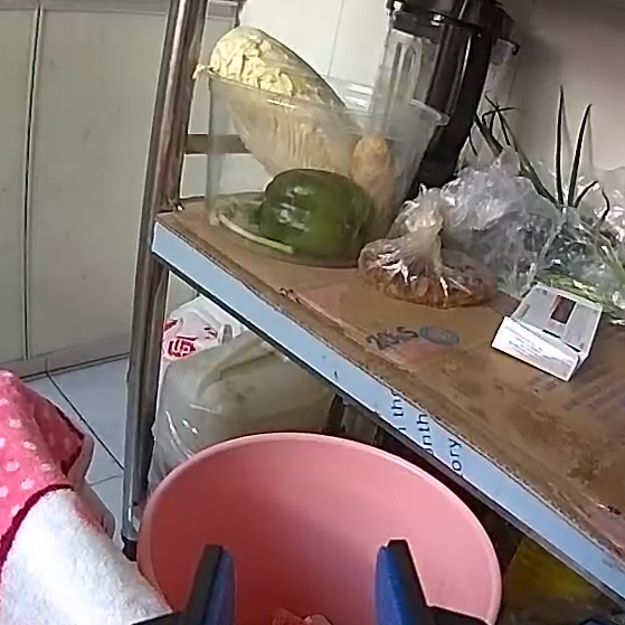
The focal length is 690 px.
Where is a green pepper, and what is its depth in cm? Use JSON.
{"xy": [311, 209], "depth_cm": 60.1}
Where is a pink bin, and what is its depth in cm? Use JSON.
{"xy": [304, 512], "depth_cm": 52.0}
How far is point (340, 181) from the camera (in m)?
0.61
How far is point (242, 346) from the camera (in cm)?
75.9
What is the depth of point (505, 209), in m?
0.60
